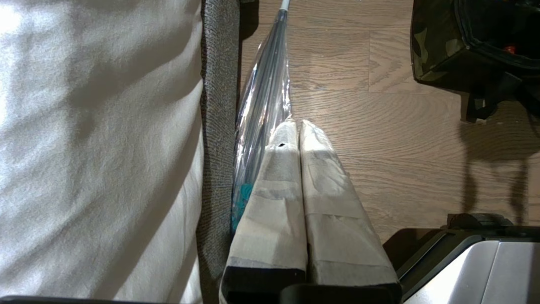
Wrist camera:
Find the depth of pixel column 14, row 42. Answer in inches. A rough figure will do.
5
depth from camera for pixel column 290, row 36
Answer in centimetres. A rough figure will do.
67
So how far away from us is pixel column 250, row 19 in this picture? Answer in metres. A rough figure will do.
0.66
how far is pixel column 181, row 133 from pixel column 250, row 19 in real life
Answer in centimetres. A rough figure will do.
48
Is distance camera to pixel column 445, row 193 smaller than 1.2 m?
Yep.
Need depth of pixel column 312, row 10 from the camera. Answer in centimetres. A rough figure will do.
67
